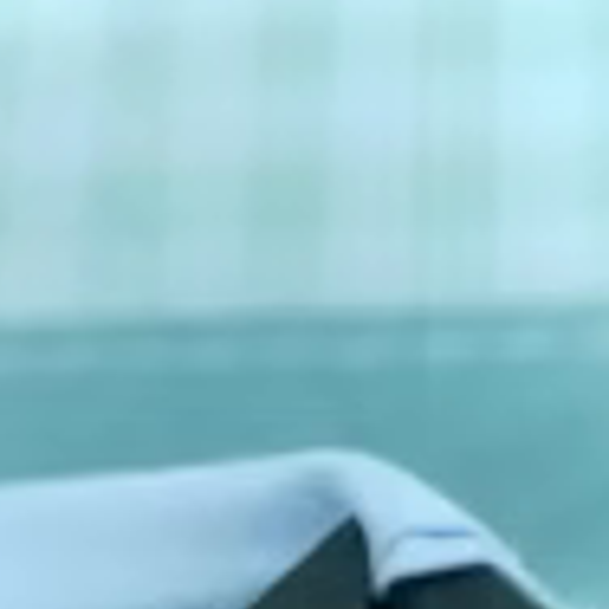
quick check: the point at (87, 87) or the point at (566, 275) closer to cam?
the point at (566, 275)
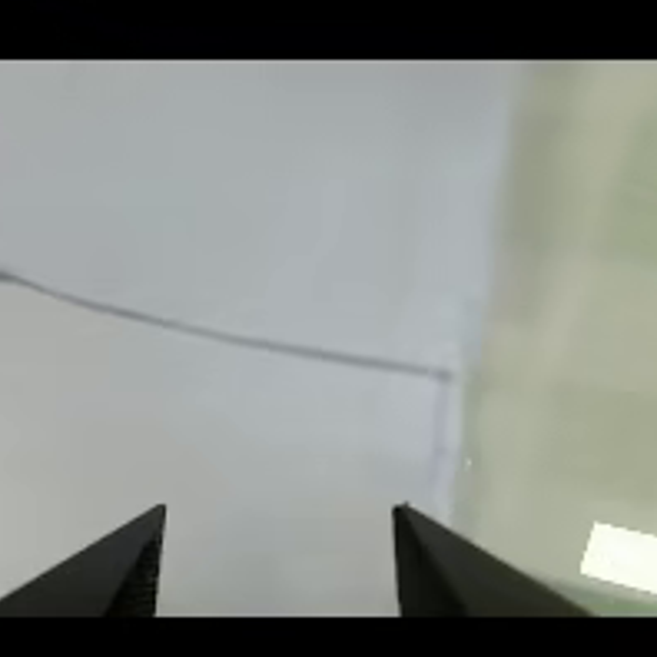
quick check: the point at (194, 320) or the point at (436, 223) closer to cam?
the point at (436, 223)
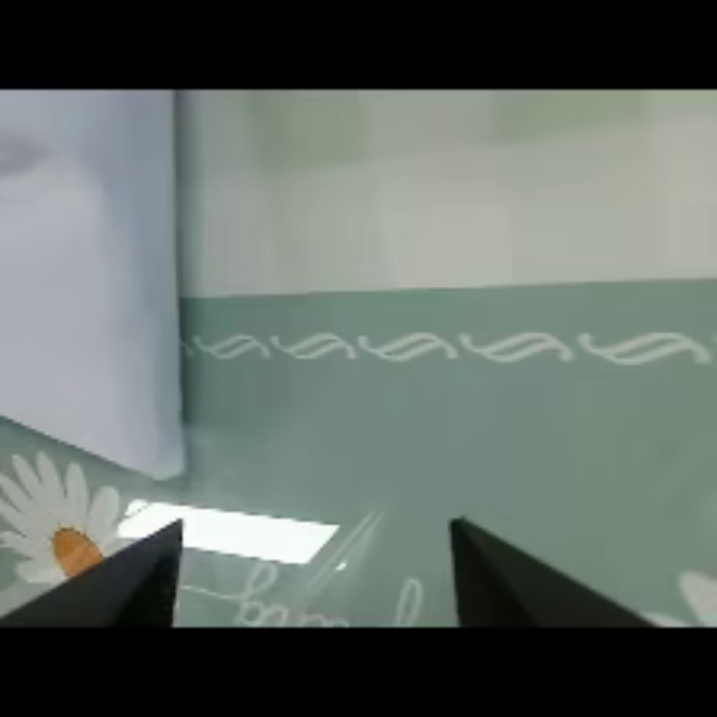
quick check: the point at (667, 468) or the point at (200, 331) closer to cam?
the point at (667, 468)
